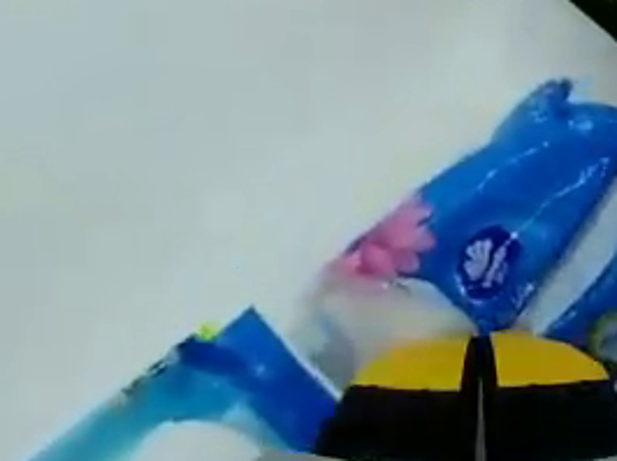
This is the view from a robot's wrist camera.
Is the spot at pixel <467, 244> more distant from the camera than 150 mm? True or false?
False.
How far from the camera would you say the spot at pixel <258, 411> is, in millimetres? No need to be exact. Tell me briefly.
The spot at pixel <258, 411> sits about 150 mm away.
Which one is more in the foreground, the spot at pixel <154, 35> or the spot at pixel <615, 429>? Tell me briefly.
It looks like the spot at pixel <615, 429> is nearer.
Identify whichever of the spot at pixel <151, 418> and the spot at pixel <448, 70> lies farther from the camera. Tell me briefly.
The spot at pixel <448, 70> is further away.
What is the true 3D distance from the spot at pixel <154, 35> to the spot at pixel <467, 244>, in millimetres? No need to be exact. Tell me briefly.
They're about 206 mm apart.
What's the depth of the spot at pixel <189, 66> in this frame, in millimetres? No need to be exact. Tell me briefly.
242 mm, roughly.
